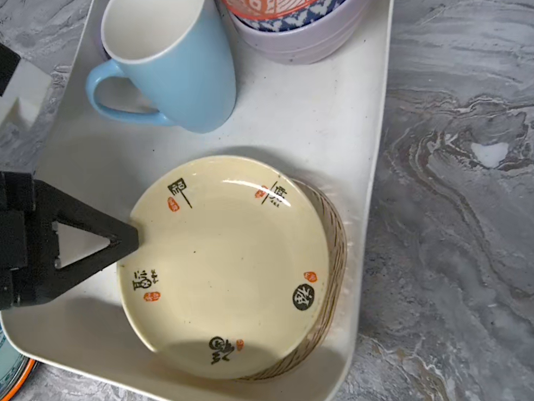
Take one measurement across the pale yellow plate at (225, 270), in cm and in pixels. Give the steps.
Actual size ≈ 14.9 cm
Edge pixels: (202, 377), (260, 162)
Size in pixels = √((260 − 202)² + (377 − 162)²) = 223 px
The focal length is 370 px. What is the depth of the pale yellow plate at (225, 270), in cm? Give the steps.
Distance from the camera = focal length × actual size / size in pixels = 370 × 14.9 / 223 = 24.7 cm
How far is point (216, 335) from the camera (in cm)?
26.0
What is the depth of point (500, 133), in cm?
25.2
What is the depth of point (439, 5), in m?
0.293
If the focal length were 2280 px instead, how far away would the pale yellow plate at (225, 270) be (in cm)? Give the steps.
Distance from the camera = focal length × actual size / size in pixels = 2280 × 14.9 / 223 = 152.3 cm
